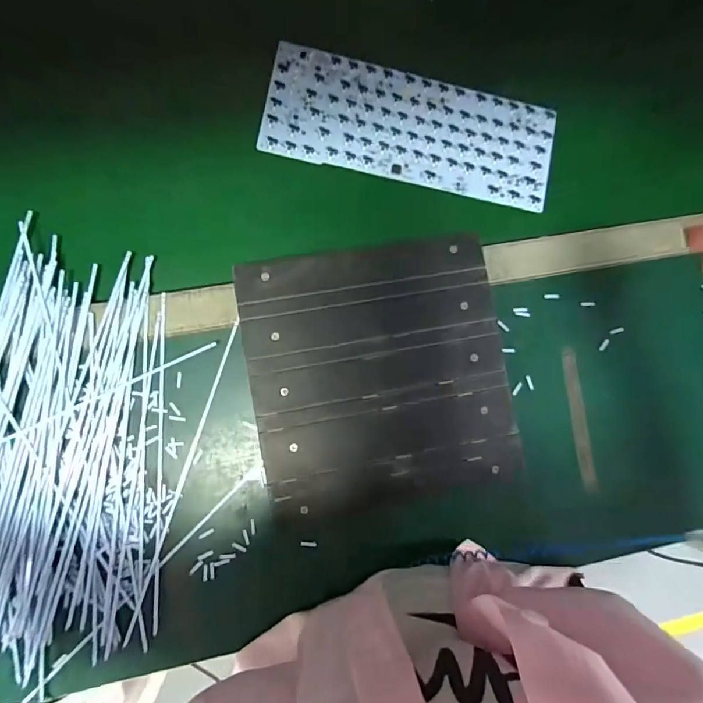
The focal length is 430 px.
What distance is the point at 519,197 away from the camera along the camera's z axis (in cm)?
46.9

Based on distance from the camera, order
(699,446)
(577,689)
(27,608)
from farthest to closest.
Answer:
(699,446), (27,608), (577,689)

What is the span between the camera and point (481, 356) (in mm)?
429

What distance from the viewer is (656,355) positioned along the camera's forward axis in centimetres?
45.2

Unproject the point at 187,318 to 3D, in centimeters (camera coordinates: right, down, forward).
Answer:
(-15.9, -3.2, 41.5)

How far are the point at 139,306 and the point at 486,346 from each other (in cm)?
33.8

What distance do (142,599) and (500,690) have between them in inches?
13.08

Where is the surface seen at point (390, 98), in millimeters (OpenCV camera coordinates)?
(42, -273, 464)

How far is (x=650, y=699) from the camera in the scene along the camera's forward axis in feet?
0.539

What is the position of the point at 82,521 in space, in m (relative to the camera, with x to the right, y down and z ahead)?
(-0.240, 0.152, 0.385)

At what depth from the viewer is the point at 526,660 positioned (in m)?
0.173

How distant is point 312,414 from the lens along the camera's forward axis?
410mm

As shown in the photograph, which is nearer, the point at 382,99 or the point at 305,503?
the point at 305,503

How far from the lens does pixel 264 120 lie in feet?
1.464

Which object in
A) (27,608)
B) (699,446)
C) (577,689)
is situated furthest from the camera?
(699,446)

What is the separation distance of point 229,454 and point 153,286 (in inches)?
6.97

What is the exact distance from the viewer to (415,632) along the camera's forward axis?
0.242 metres

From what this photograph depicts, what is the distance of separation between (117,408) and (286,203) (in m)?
0.259

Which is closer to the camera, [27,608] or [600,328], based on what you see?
[27,608]

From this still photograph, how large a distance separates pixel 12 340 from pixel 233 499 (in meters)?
0.247

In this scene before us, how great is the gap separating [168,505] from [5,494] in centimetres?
13.8

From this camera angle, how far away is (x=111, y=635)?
1.250ft

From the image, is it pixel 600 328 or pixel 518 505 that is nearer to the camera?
pixel 518 505
